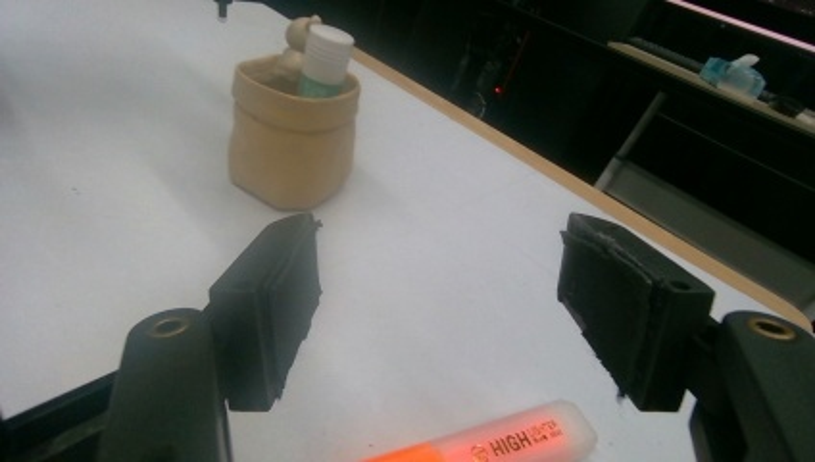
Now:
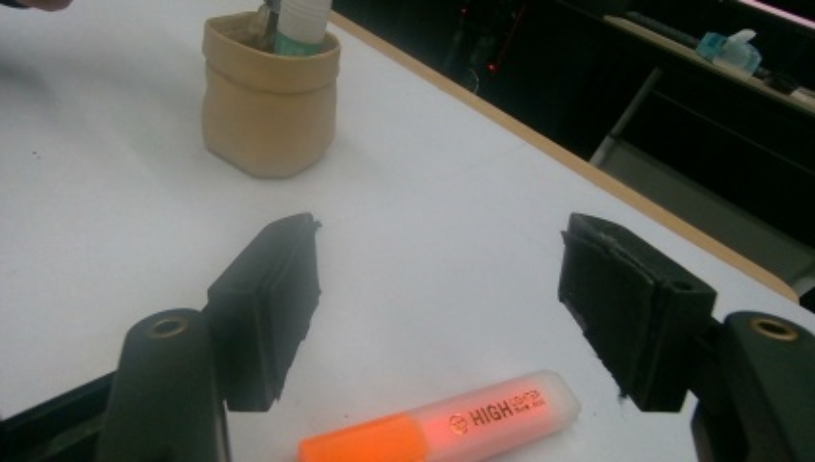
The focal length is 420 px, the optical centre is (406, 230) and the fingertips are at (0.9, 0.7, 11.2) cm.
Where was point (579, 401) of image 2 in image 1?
[595, 431]
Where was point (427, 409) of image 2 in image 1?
[449, 439]
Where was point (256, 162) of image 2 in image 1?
[278, 195]
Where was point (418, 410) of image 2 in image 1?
[440, 441]
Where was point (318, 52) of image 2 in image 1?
[339, 93]
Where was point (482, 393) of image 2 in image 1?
[501, 424]
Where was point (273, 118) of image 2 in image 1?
[296, 155]
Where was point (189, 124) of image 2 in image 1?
[215, 160]
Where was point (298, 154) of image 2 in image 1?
[318, 188]
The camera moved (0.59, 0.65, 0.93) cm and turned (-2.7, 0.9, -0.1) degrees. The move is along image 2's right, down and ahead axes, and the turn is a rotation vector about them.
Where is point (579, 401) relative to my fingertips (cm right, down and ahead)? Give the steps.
In image 1: (595, 431)
Lens distortion: small
With the camera's turn undone = (595, 431) rotated by (2.7, -0.9, 0.1) degrees = (583, 406)
Disparity in y = 406 − 401 = 5 px, too small to triangulate
Depth ≈ 18.3 cm
Right of the camera = (x − centre x) × depth ÷ focal length = (579 − 406) × 18.3 ÷ 420 = 7.5 cm
Down from the camera = (y − centre y) × depth ÷ focal length = (401 − 230) × 18.3 ÷ 420 = 7.5 cm
Offset = (right, down, depth) − fingertips = (7.5, 7.5, 18.3) − (0.9, 0.7, 11.2) = (6.6, 6.8, 7.1) cm
Between the fingers? no
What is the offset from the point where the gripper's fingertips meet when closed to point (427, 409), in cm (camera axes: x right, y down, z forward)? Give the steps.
In image 1: (449, 439)
Lens distortion: small
With the camera's turn undone = (449, 439) rotated by (2.7, -0.9, 0.1) degrees = (441, 415)
Disparity in x = 441 − 427 = 14 px
Pixels from centre = 441 − 406 = 35 px
Depth = (focal length × move right − pixels from centre × move ahead) ÷ disparity = (420 × 0.59 − 35 × 0.93) ÷ 14 = (247.8 − 32.55) ÷ 14 = 215.25 ÷ 14 = 15.4 cm
Right of the camera = (x − centre x) × depth ÷ focal length = (427 − 406) × 15.4 ÷ 420 = 0.8 cm
Down from the camera = (y − centre y) × depth ÷ focal length = (409 − 230) × 15.4 ÷ 420 = 6.6 cm
Offset = (right, down, depth) − fingertips = (0.8, 6.6, 15.4) − (0.9, 0.7, 11.2) = (-0.1, 5.9, 4.2) cm
Between the fingers? no
